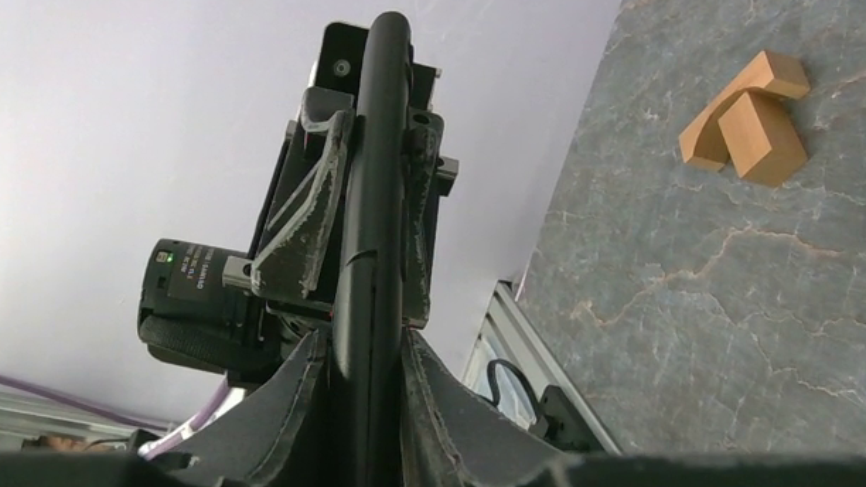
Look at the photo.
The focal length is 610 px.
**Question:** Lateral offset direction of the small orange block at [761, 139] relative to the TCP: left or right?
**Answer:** Right.

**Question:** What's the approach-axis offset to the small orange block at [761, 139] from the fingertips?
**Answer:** Approx. 188 millimetres.

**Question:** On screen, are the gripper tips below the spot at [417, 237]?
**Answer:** Yes.

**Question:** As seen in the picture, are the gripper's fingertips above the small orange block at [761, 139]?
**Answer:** No.

